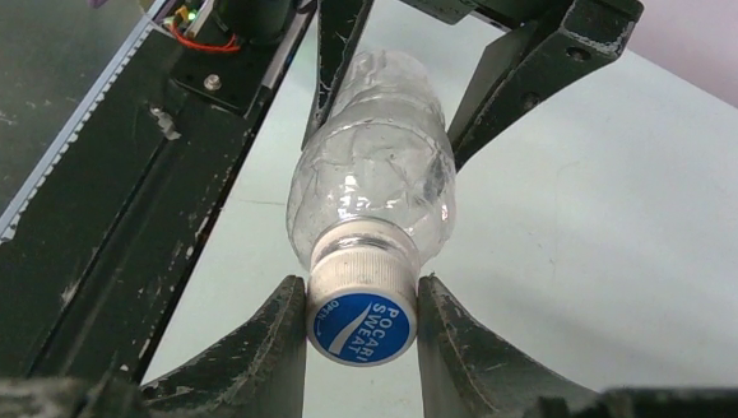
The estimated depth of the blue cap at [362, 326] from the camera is 5.6 in.
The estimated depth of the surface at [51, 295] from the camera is 14.5 in.
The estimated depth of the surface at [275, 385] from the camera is 3.7 in.
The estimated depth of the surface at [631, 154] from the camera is 25.5 in.
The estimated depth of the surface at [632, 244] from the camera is 23.0 in.
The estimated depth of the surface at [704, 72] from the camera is 30.9 in.
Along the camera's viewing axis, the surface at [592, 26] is 6.3 in out.
